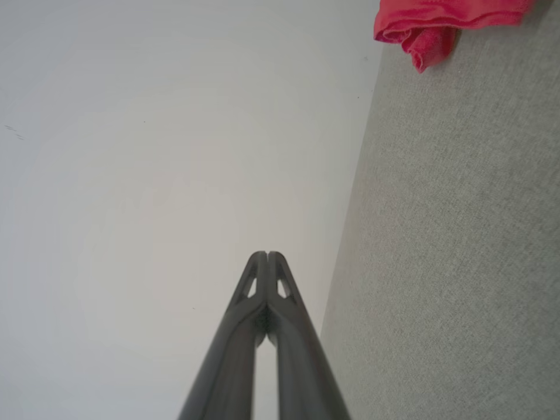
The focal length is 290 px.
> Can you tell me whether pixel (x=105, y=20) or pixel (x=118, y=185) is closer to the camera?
pixel (x=105, y=20)
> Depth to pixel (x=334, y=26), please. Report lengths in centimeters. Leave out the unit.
53.3
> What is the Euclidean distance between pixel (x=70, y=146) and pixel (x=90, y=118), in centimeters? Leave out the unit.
7.1
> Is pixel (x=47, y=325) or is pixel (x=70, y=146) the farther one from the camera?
pixel (x=47, y=325)
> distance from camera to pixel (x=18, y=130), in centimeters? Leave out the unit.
51.4
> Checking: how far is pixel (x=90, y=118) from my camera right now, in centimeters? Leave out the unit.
53.8
